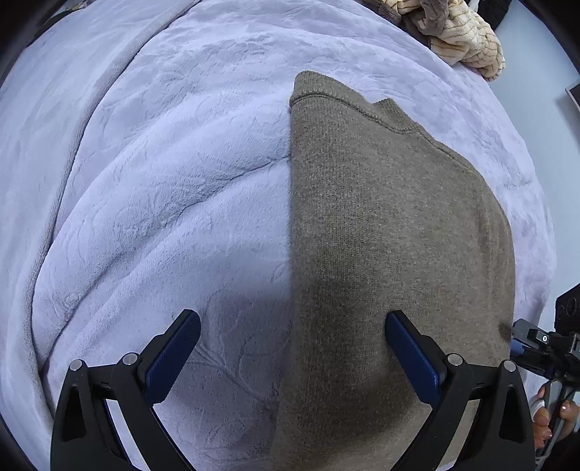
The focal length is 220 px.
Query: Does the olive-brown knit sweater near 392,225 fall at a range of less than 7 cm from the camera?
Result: No.
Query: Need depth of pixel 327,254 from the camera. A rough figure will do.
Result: 11 cm.
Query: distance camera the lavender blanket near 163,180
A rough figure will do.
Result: 12 cm.
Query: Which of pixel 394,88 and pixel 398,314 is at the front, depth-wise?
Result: Pixel 398,314.
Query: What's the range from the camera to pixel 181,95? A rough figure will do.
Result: 13 cm.
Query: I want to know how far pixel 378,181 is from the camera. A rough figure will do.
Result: 12 cm.
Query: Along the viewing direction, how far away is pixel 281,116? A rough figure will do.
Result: 13 cm.
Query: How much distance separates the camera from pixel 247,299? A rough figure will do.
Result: 12 cm.
